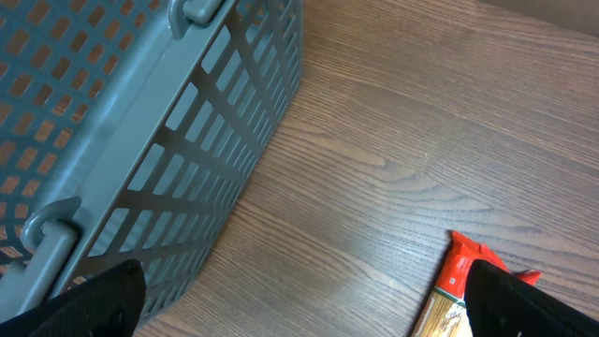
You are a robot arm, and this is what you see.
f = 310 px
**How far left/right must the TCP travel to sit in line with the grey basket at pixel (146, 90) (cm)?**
7.0 centimeters left

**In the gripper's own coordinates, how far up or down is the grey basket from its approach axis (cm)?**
4.4 centimeters up

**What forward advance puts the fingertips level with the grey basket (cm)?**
6.9 centimeters

